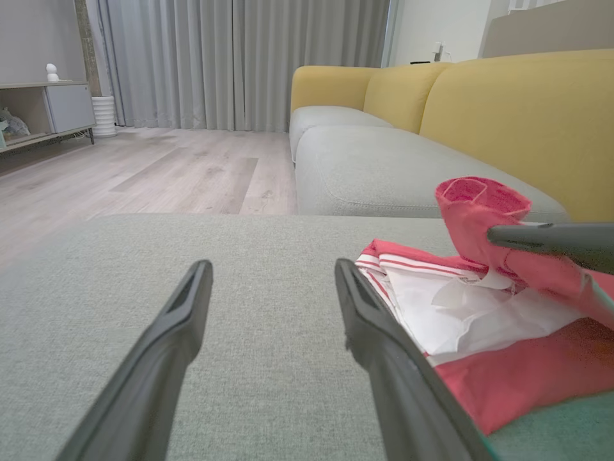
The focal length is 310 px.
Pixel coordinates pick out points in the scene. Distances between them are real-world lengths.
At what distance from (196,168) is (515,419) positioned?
207.9 cm

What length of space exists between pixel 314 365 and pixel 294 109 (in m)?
2.80

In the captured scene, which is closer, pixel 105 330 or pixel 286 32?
pixel 105 330

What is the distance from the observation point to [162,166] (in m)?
1.99

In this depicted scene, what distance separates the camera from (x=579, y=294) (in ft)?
0.57

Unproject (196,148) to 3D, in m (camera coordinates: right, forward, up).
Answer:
(-0.927, 2.565, 0.694)

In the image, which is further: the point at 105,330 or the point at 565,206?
the point at 565,206

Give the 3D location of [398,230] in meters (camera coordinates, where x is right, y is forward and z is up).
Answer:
(0.118, 0.425, -0.001)

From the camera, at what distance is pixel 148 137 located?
2864mm

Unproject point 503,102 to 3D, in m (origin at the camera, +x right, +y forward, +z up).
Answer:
(0.610, 1.044, 0.399)

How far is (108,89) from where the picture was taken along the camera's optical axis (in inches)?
125.57

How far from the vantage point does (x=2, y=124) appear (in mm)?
1740

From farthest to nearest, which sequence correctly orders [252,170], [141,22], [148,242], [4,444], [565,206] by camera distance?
[141,22] > [252,170] > [565,206] > [148,242] > [4,444]

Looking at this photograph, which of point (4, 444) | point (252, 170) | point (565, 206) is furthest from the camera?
point (252, 170)

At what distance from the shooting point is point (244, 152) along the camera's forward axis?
2.48 m

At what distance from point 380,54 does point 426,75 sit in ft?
6.54

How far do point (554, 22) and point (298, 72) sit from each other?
6.020ft

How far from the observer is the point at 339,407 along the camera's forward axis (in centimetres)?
18.9

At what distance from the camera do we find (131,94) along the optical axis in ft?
10.80

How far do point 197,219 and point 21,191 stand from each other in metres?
1.66

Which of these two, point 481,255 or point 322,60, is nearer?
point 481,255

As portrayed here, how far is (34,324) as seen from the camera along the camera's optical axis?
0.740 ft

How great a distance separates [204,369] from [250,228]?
0.23 metres
